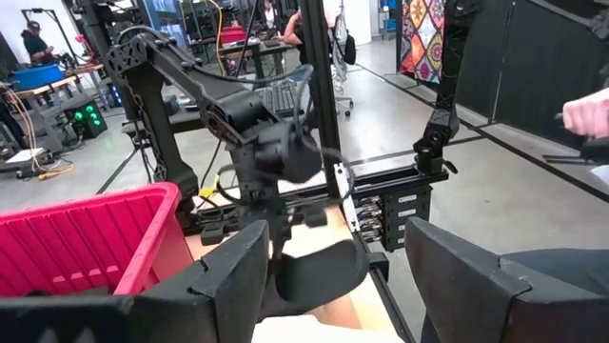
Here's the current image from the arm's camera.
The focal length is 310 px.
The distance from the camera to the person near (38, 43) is 4.42 meters.
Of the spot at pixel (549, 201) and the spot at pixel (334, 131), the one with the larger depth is the spot at pixel (549, 201).
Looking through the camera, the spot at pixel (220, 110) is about 0.39 meters away.
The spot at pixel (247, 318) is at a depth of 0.08 meters.
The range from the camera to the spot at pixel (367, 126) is 3.35 meters.
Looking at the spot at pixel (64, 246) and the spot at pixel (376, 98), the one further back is the spot at pixel (376, 98).
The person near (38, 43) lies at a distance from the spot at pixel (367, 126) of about 4.87 meters.
